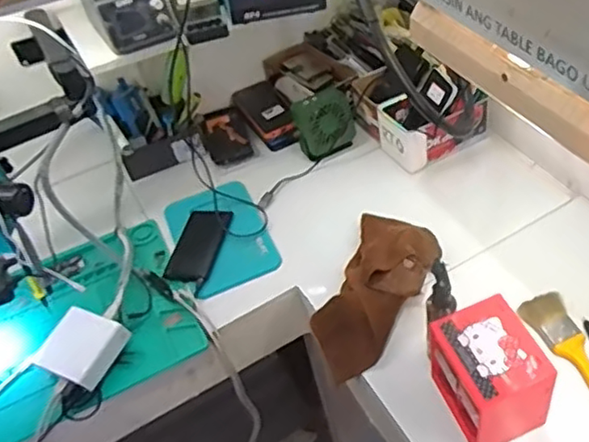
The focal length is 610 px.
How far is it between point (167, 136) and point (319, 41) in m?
0.360

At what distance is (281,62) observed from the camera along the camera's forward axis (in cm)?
125.5

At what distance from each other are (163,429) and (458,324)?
1162 millimetres

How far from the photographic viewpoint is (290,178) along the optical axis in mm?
1101

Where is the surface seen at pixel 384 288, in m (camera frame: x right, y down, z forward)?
(0.129, 0.092, 0.847)

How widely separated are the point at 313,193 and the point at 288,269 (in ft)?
0.524

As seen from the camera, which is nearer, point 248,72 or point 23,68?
point 23,68

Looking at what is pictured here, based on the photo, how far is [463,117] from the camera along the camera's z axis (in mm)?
1009

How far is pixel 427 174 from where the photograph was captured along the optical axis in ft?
3.483

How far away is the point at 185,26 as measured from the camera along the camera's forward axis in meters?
0.914

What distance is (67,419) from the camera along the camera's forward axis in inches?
33.20

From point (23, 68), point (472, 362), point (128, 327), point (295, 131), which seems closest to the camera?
point (472, 362)

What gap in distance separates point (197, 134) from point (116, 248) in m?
0.250

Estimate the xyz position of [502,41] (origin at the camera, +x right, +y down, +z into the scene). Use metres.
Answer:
(0.186, -0.161, 0.521)

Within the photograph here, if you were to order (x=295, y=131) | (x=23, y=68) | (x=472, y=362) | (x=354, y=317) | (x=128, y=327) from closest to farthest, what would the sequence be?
(x=472, y=362)
(x=354, y=317)
(x=128, y=327)
(x=23, y=68)
(x=295, y=131)

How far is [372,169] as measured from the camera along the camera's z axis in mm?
1082

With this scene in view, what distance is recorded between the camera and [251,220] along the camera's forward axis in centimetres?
103.6

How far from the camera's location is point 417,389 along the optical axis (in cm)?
77.4

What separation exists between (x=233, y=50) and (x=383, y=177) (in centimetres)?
38.5

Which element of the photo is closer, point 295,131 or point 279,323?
point 279,323

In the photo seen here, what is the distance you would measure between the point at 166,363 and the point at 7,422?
0.190 meters

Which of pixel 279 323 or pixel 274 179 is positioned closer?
pixel 279 323

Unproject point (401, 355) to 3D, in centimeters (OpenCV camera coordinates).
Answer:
(14.5, 17.8, 80.3)
